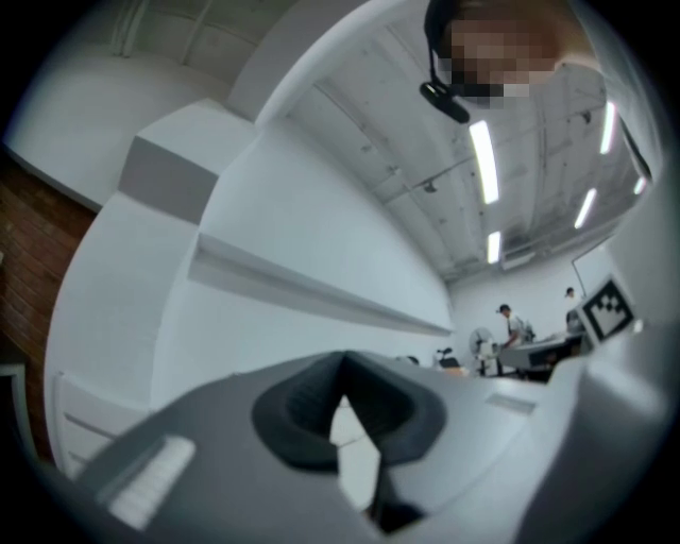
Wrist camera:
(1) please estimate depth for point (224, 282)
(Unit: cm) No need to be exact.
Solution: approx. 63 cm
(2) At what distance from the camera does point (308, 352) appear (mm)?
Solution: approx. 824 mm
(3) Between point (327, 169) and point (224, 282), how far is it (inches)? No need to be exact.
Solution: approx. 52 in
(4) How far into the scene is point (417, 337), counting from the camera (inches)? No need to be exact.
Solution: approx. 77 in
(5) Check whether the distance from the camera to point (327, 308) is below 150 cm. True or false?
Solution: true
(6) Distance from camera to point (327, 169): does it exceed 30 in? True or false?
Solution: true
